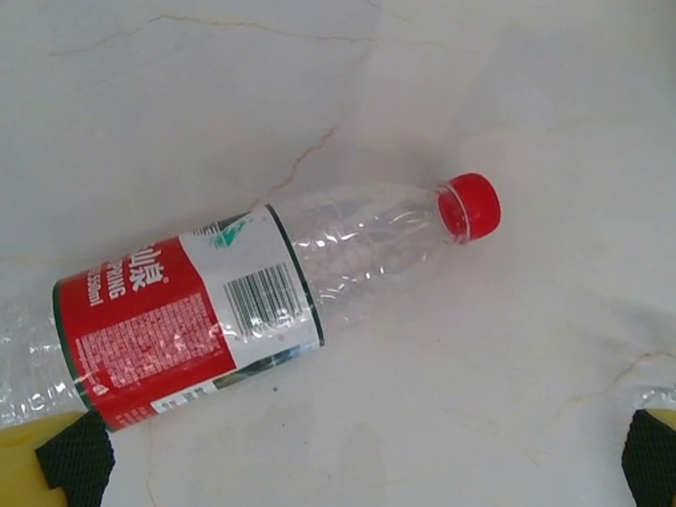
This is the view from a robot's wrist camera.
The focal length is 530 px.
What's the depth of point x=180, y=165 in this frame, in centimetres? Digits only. 27.9
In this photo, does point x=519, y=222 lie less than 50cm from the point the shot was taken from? Yes.
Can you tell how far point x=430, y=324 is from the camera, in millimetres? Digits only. 266
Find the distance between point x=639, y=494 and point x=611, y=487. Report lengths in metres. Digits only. 0.193
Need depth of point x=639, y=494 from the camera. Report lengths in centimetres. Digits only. 8.8
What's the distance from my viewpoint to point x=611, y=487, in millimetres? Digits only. 249
